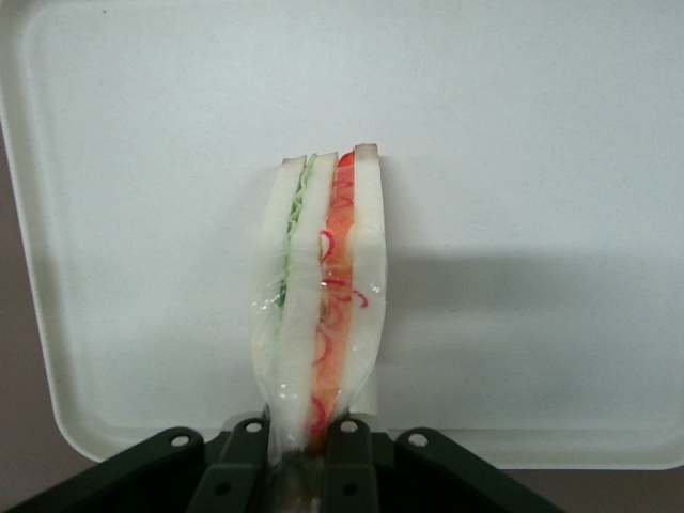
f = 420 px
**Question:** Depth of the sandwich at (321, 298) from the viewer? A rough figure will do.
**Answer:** Depth: 14 centimeters.

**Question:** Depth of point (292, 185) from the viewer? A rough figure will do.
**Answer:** Depth: 18 centimeters.

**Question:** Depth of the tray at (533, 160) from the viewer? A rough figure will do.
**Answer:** Depth: 21 centimeters.

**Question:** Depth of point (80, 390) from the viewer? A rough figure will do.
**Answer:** Depth: 25 centimeters.

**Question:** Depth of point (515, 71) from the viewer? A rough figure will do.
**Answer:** Depth: 21 centimeters.

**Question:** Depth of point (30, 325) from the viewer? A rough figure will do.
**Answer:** Depth: 25 centimeters.

